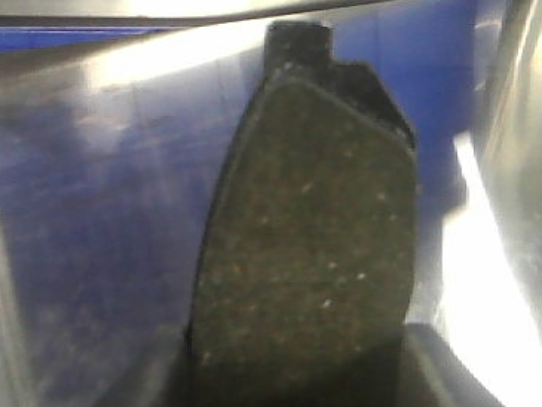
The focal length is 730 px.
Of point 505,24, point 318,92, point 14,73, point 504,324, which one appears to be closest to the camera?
point 318,92

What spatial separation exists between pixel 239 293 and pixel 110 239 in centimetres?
33.1

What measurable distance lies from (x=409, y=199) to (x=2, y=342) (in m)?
0.32

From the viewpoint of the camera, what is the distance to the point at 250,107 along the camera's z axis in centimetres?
10.8

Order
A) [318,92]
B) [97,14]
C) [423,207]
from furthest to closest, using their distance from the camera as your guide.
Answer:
1. [97,14]
2. [423,207]
3. [318,92]

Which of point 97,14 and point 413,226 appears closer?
point 413,226

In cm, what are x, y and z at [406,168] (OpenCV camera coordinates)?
(2.0, -0.5, 11.0)

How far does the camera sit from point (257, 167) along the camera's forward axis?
0.354 feet

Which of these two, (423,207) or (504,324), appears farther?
(423,207)

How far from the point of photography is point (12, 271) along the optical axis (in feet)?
1.35

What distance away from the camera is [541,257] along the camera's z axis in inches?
17.42

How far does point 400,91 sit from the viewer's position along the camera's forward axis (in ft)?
1.88

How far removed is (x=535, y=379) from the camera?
37.4 cm

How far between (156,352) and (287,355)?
2.2 cm

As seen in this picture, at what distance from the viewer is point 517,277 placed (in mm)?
429

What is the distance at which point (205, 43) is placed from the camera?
24.01 inches

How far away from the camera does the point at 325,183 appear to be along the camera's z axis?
109 millimetres

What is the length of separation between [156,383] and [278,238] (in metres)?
0.03

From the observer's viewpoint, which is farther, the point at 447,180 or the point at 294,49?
the point at 447,180

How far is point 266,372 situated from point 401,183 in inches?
1.44

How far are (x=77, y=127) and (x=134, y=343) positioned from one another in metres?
0.20

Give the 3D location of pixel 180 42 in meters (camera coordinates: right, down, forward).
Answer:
(-0.075, -0.134, 0.609)

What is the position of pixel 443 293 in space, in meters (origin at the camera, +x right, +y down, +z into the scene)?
(0.098, 0.051, 0.414)
